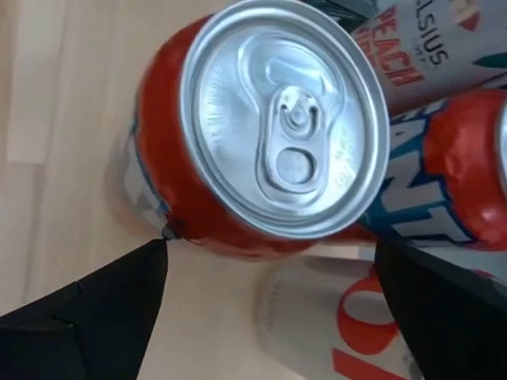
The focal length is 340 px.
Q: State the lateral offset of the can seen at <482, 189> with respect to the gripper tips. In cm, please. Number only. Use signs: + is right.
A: +6.9
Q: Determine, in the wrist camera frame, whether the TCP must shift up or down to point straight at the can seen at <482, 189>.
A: up
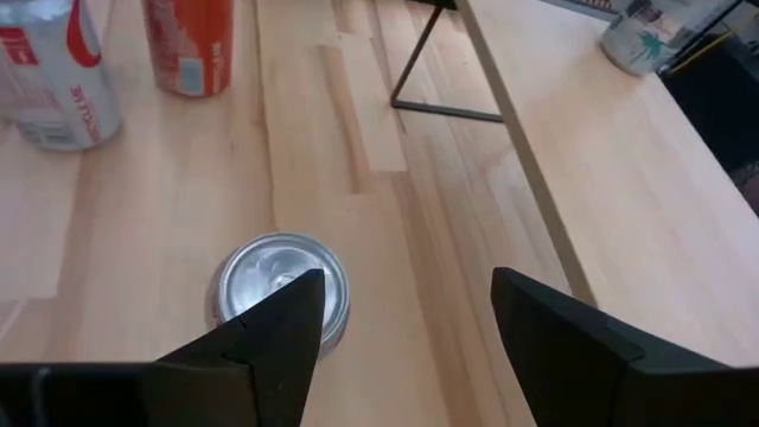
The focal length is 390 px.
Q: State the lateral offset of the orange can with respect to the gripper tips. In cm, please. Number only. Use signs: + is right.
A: -14.9
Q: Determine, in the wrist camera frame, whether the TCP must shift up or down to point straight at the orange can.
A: up
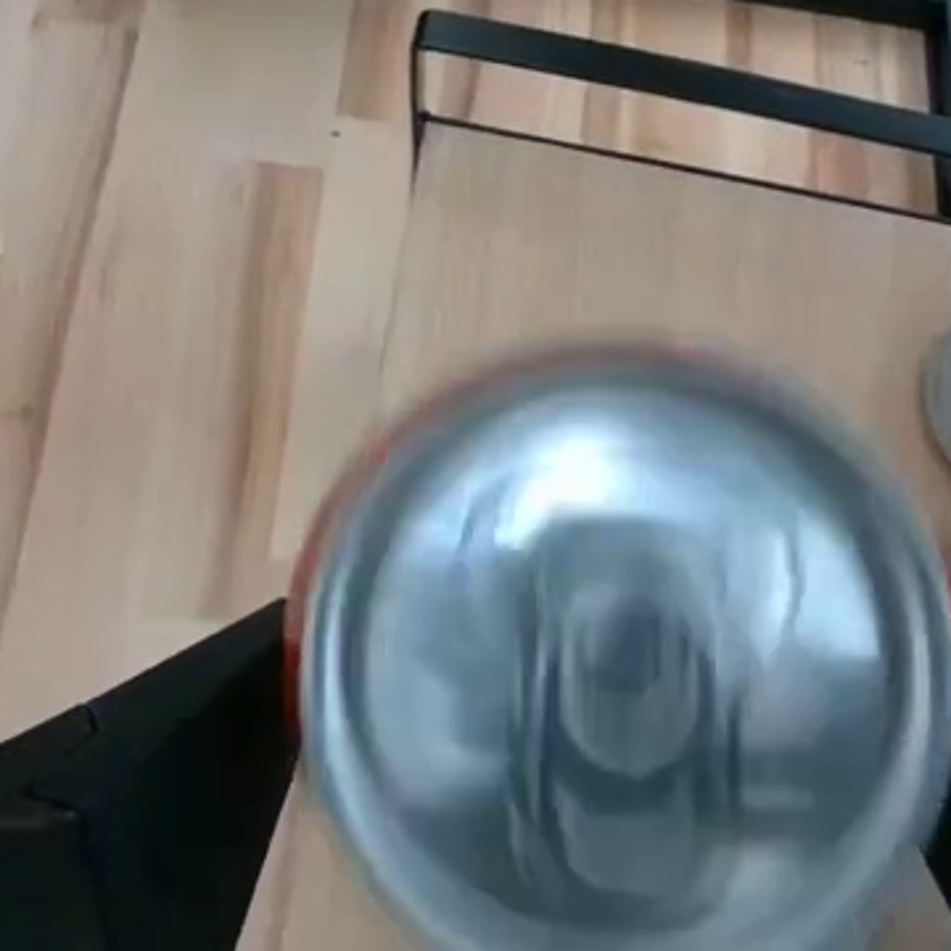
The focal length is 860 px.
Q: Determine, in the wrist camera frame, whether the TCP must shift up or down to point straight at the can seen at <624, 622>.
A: up
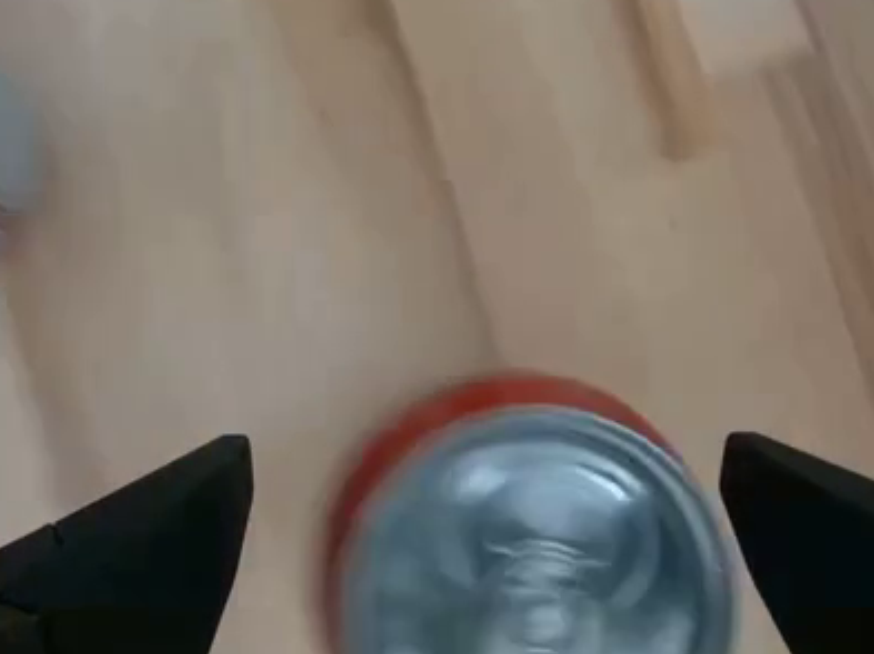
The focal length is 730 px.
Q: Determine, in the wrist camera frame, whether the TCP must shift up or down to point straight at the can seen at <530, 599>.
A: down
